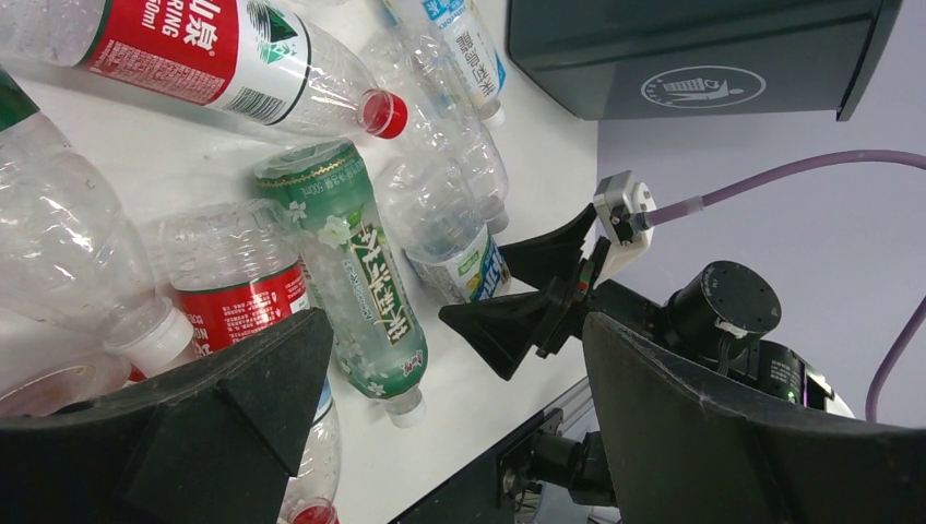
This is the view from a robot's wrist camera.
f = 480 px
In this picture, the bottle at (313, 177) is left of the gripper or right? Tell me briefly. My answer: left.
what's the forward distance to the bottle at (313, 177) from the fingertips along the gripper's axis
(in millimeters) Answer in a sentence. It's 124 millimeters.
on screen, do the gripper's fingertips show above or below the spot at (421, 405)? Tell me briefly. In the picture, the gripper's fingertips are above the spot at (421, 405).
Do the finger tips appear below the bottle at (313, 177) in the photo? Yes.
